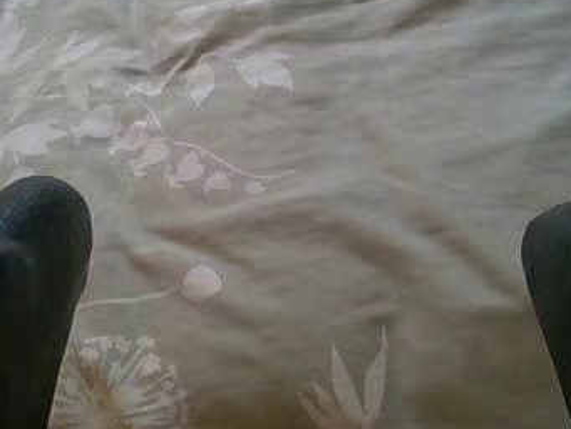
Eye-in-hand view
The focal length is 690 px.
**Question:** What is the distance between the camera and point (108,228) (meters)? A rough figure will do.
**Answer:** roughly 0.38 m

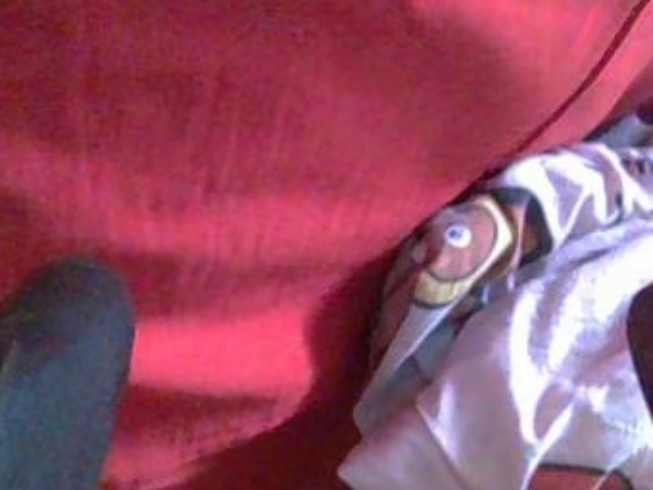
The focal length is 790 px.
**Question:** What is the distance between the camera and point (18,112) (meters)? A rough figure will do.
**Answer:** roughly 0.14 m

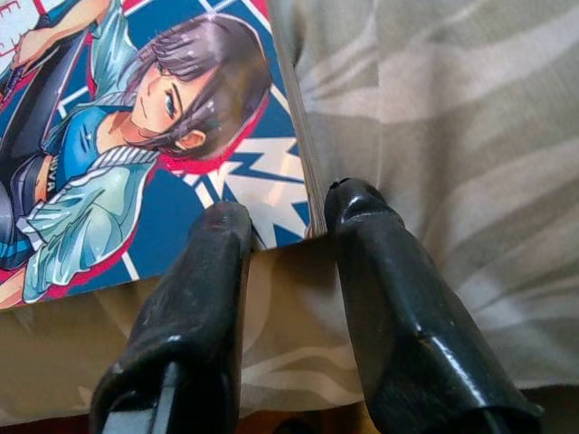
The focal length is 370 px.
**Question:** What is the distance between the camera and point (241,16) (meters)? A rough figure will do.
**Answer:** roughly 0.11 m

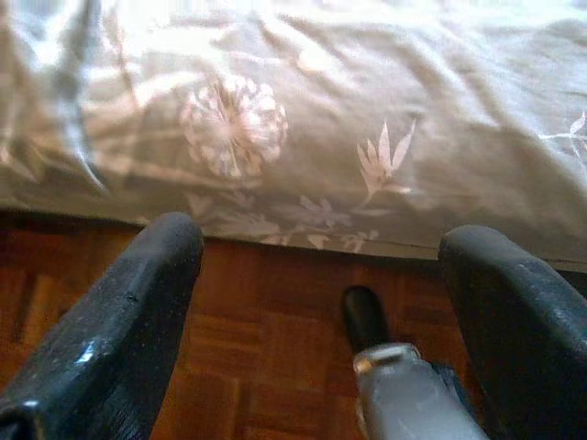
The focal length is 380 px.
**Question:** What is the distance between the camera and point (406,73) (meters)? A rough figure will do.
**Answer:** roughly 0.28 m

